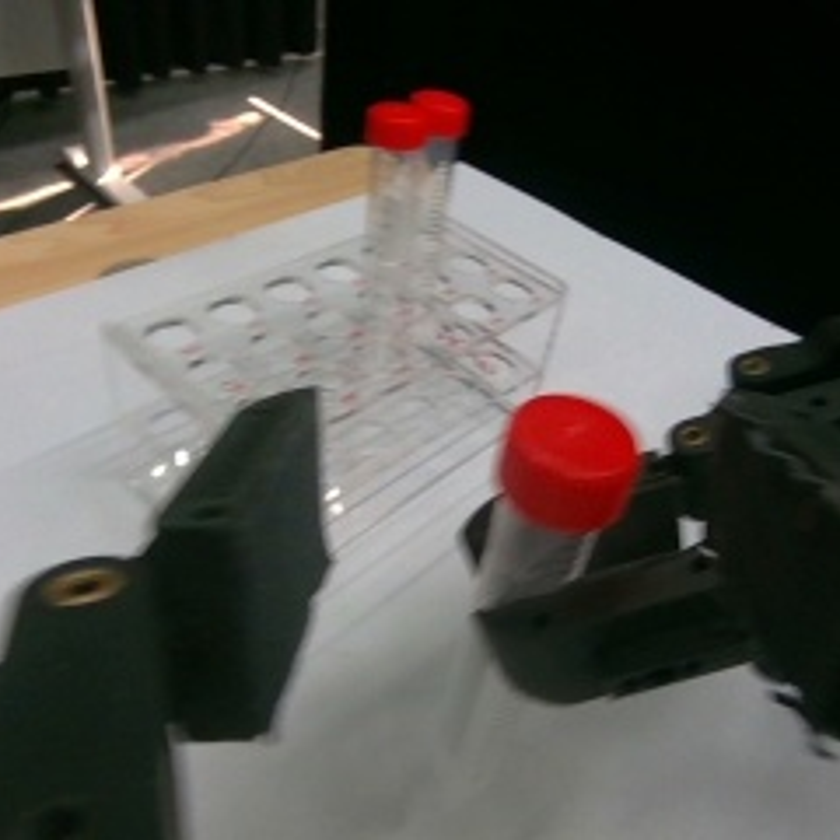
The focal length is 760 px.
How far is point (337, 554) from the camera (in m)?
0.280
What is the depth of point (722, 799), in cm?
23.2
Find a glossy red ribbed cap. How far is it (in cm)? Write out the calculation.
Location: (568, 456)
Edge pixels: (502, 463), (638, 463)
Apparent size = 638 − 502 = 136 px
Physical size ≈ 2.0 cm
Distance from the camera = focal length × physical size ÷ apparent size = 760 × 2.0 ÷ 136 = 11.2 cm
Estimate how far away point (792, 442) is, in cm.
8.4
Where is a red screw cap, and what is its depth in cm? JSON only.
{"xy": [446, 106], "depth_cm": 28.2}
